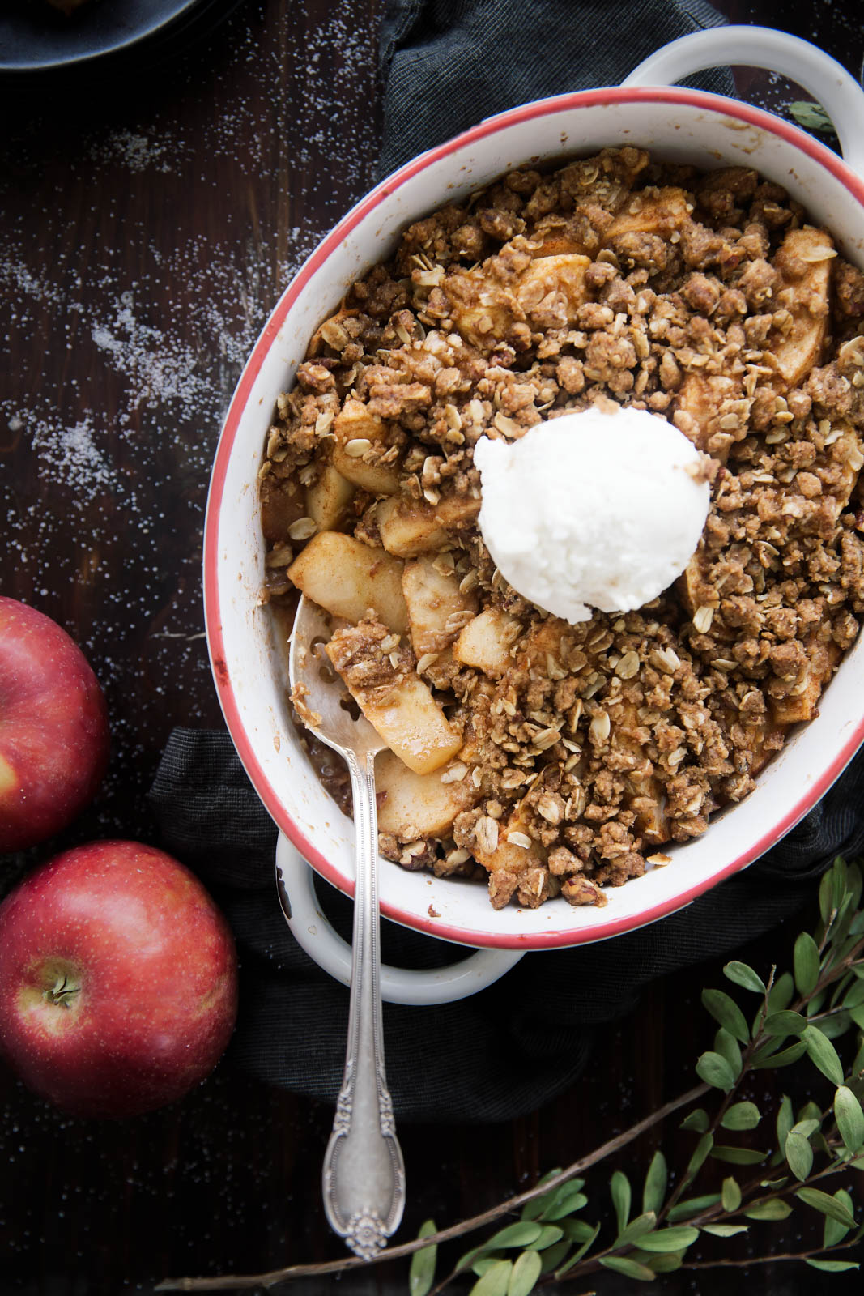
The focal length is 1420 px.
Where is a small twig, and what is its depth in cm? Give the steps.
Location: (443, 1233)
Endpoints: (155, 1287), (708, 1089)
Apparent span = sqrt((708 - 155)^2 + (1287 - 1089)^2) = 587 px
Real span: about 20.6 cm
Distance = focal length * real span / apparent span = 1420 * 20.6 / 587 = 49.8 cm
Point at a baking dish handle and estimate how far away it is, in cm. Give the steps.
Location: (341, 952)
Endpoints: (278, 897), (475, 993)
Apparent span = sqrt((475 - 278)^2 + (993 - 897)^2) = 219 px
Real span: about 6.9 cm
Distance = focal length * real span / apparent span = 1420 * 6.9 / 219 = 44.7 cm
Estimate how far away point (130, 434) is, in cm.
51.0
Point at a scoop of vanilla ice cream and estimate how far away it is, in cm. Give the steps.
Location: (593, 509)
Endpoints: (482, 525), (708, 492)
Apparent span = sqrt((708 - 482)^2 + (525 - 492)^2) = 228 px
Real span: about 6.6 cm
Distance = focal length * real span / apparent span = 1420 * 6.6 / 228 = 41.1 cm
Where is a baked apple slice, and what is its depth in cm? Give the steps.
Location: (803, 302)
Endpoints: (793, 386), (810, 226)
Apparent span = sqrt((810 - 793)^2 + (386 - 226)^2) = 161 px
Real span: about 4.8 cm
Distance = focal length * real span / apparent span = 1420 * 4.8 / 161 = 42.3 cm
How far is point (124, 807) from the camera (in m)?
0.518
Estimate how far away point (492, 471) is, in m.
0.415
